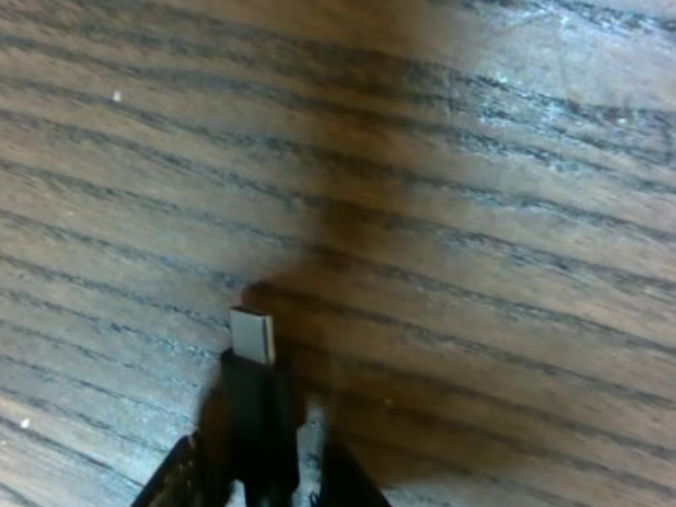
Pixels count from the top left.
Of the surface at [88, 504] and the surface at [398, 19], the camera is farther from the surface at [88, 504].
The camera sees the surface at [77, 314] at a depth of 9.0 cm.
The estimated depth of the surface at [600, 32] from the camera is 7.6 cm.
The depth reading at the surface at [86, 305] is 8.9 cm.
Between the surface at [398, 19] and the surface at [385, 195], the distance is 2.2 cm.
